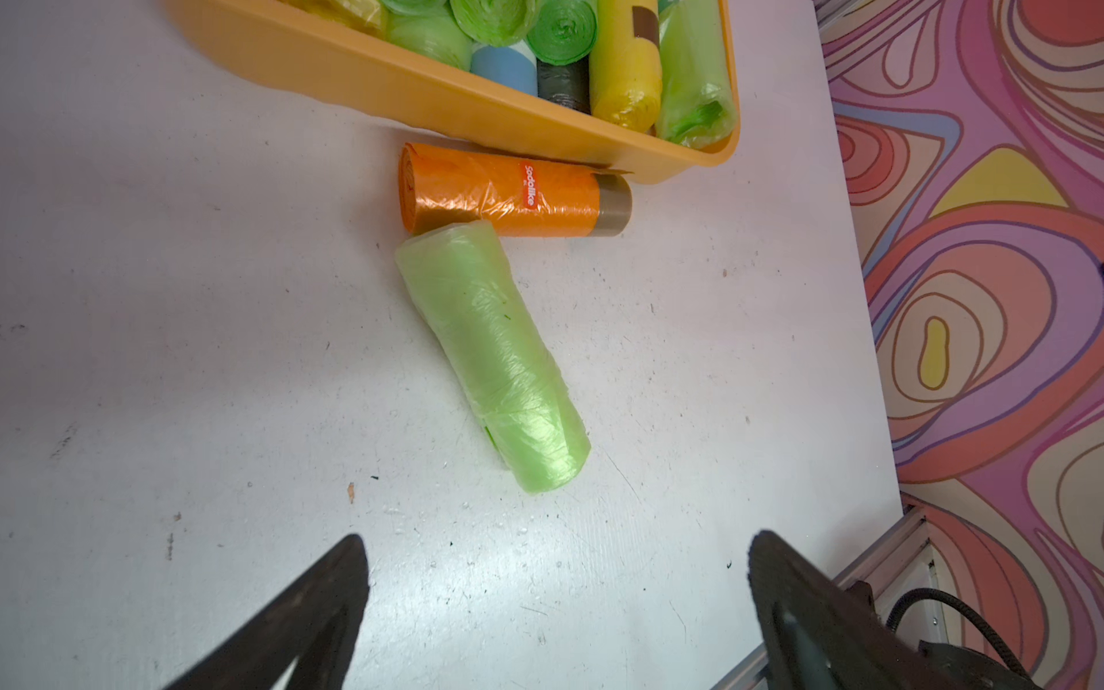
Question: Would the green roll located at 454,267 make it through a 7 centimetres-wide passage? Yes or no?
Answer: yes

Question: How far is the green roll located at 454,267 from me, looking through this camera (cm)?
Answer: approx. 18.7 centimetres

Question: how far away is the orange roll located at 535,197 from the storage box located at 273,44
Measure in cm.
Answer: approx. 13.0 centimetres

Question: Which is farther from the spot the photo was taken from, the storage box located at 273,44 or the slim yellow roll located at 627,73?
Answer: the slim yellow roll

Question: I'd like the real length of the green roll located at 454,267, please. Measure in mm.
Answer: approx. 141 millimetres

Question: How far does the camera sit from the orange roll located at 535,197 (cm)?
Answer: approx. 22.8 centimetres

